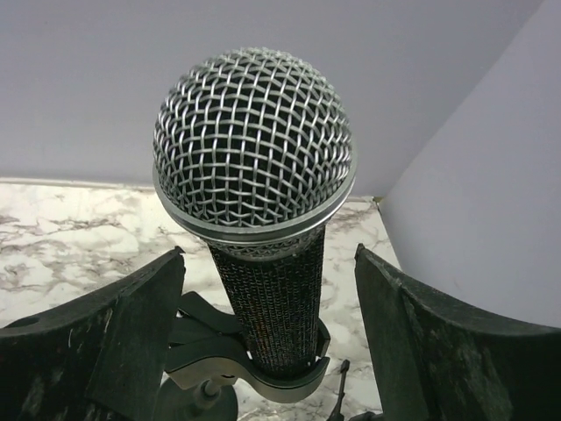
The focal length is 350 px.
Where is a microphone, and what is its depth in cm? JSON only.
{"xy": [254, 144], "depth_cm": 7.3}
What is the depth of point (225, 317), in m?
0.205
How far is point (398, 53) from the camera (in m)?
0.505
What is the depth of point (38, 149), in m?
0.533
